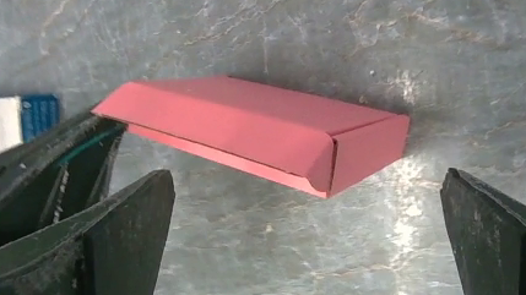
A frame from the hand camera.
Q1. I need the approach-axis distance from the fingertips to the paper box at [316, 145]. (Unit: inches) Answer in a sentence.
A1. The remaining forward travel before the fingers are even with the paper box at [316, 145] is 1.2 in.

